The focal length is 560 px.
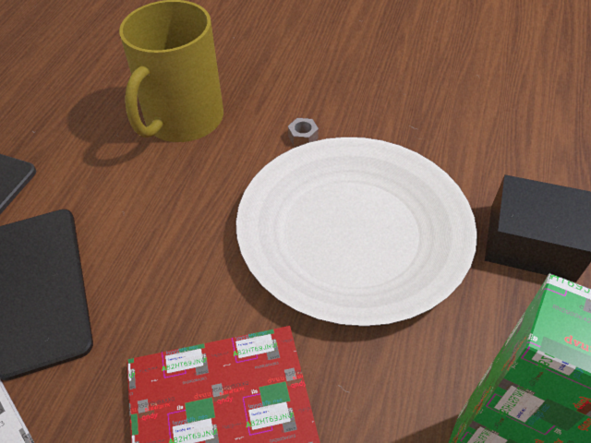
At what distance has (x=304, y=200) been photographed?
497mm

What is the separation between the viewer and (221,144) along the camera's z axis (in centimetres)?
54.8

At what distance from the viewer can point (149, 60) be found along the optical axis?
1.560 ft

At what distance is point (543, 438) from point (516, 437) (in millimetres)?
15

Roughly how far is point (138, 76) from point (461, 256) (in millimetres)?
305

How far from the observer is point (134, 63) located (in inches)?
19.20

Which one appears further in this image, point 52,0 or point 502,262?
point 52,0

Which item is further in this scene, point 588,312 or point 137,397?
point 137,397

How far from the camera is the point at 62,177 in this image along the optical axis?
20.58 inches

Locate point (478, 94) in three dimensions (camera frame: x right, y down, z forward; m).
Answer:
(0.188, -0.131, 0.588)

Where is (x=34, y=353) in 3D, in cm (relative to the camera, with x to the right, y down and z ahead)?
(-19.3, 9.8, 40.3)

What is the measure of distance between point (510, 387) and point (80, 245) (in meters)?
0.361

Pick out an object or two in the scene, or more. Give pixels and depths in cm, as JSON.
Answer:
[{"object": "phone", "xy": [38, 295], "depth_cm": 43.3}, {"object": "mug", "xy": [172, 74], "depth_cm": 48.7}, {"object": "plate", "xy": [356, 231], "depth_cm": 47.6}]

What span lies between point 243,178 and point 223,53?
7.75 inches

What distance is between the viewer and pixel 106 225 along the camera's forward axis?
0.487 m

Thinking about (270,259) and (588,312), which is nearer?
(588,312)

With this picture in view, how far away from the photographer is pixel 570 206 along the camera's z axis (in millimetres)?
445

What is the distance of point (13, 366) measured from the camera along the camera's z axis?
1.301ft
